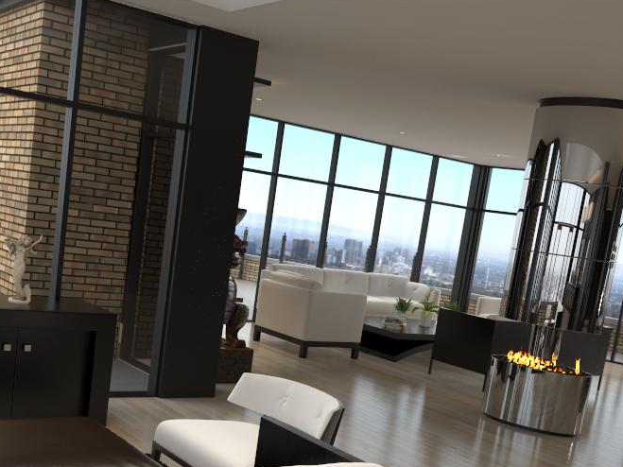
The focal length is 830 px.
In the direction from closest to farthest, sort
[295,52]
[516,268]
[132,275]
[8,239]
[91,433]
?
[91,433] < [8,239] < [132,275] < [295,52] < [516,268]

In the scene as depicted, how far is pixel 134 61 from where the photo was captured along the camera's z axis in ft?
19.7

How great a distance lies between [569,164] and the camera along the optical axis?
22.8 feet

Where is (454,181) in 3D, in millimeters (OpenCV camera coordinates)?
(2266, -809, 13665)

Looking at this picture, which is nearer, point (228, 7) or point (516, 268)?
point (228, 7)

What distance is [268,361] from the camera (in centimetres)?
852

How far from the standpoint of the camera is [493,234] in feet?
45.5

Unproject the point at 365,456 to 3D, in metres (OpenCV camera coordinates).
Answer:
(0.36, 1.47, 5.43)

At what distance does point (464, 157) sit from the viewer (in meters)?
13.1

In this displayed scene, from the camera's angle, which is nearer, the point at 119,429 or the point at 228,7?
the point at 119,429

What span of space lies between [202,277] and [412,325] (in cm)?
486

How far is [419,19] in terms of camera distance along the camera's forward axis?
5.22 meters

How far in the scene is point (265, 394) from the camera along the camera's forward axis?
4.20 m

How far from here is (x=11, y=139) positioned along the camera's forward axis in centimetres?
553

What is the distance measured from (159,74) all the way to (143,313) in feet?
5.64

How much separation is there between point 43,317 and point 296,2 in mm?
2401

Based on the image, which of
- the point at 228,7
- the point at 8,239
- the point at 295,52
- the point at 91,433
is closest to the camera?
the point at 91,433

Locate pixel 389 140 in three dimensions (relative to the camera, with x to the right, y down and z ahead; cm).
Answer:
(110, -128, 1212)

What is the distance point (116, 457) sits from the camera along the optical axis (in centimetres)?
317

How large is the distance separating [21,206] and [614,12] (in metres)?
3.76

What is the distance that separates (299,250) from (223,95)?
228 inches

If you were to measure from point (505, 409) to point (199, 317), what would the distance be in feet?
9.09

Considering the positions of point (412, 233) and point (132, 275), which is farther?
point (412, 233)
